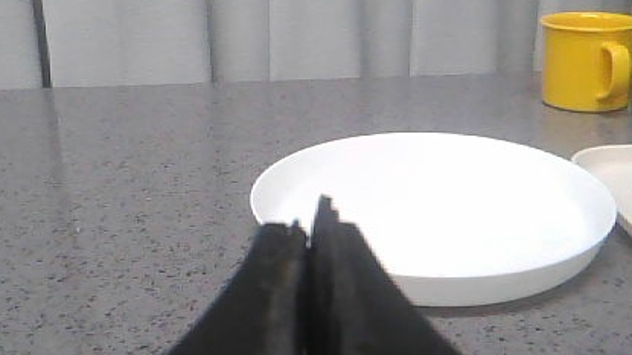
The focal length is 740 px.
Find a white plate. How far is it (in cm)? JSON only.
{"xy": [474, 221], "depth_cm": 39.7}
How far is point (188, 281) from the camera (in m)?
0.349
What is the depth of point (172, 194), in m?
0.452
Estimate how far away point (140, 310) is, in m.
0.325
